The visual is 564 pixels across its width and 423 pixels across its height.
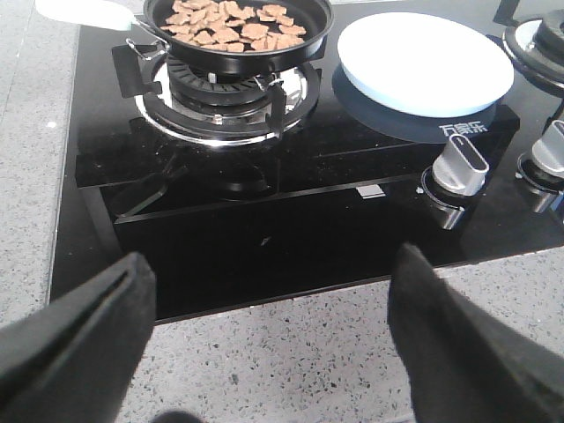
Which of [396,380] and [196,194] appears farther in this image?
[196,194]

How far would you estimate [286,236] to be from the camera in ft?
1.065

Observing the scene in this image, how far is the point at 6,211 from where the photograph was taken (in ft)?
1.085

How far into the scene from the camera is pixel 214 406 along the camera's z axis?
245mm

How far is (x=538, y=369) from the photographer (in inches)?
2.60

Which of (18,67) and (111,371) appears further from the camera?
(18,67)

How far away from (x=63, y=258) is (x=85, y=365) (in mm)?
254

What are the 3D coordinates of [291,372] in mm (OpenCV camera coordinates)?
(5, 108, 260)

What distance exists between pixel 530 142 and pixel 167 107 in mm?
342

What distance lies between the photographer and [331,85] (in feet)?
1.510

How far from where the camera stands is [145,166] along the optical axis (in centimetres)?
36.5

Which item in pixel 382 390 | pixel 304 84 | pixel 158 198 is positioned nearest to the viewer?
pixel 382 390

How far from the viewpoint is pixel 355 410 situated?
24.8 centimetres

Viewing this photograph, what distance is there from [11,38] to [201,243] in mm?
378

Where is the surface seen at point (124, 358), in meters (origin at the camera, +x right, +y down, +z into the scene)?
(-0.033, 0.035, 0.092)

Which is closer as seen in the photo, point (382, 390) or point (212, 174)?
point (382, 390)

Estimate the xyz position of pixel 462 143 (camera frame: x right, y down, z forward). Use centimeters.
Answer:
(14.5, -3.9, 35.0)

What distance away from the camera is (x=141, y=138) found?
388mm

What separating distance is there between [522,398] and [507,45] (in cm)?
56.6

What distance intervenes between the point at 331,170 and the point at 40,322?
316 millimetres

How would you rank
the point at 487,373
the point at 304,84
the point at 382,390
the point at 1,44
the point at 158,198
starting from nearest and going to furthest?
the point at 487,373
the point at 382,390
the point at 158,198
the point at 304,84
the point at 1,44

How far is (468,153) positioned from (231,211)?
0.628ft

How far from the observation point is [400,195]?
0.359 metres
